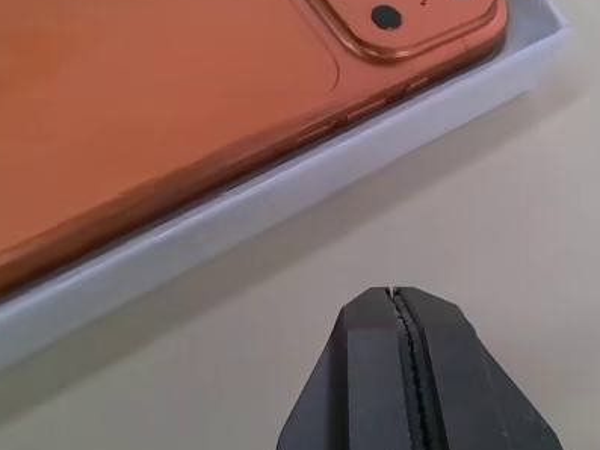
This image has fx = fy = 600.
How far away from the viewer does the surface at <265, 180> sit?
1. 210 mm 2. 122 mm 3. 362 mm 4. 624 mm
2
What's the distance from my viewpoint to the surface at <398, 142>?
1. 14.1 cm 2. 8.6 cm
1
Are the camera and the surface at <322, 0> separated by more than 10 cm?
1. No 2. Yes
2
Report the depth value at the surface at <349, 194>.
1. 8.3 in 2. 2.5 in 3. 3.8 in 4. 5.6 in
4
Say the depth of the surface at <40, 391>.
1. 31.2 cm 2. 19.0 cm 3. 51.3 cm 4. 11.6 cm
4
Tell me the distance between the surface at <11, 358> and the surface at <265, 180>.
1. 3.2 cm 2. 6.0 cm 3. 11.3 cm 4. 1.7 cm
2
